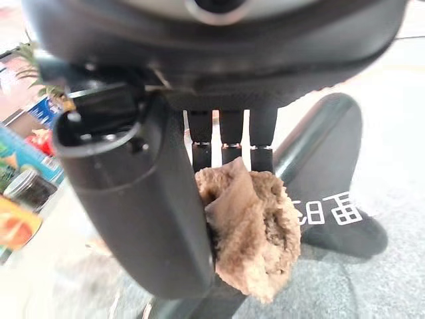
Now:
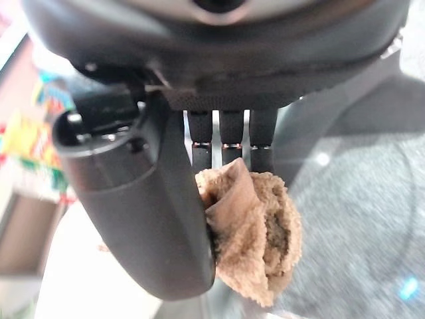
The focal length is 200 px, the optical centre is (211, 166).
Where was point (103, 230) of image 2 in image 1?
on the gripper
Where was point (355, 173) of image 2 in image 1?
[302, 289]
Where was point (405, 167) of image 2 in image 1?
[350, 295]
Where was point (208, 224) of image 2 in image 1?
moved
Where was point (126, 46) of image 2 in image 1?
on the gripper
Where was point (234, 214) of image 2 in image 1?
moved
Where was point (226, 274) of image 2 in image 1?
moved
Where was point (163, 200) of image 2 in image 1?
on the gripper
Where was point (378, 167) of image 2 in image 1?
[324, 287]
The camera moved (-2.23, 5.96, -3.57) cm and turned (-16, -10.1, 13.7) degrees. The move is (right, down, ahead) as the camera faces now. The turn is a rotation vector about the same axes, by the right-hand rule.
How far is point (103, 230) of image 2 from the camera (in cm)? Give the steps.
Match in image 1: it moves with the camera, so can't triangulate
Depth ≈ 6.8 cm
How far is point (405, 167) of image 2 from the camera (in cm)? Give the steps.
Match in image 1: (350, 295)
Lens distortion: small
Corrected for the turn = (350, 295) rotated by (16, 10.1, -13.7) degrees = (412, 200)
Shift in y = 200 − 167 = 33 px
Pixels from centre = 200 − 166 = 34 px
Depth = (focal length × move down − pixels from centre × move ahead) / shift = (200 × 5.96 − 34 × (-3.57)) / 33 = (1192 − (-121.38)) / 33 = 1313.38 / 33 = 39.8 cm
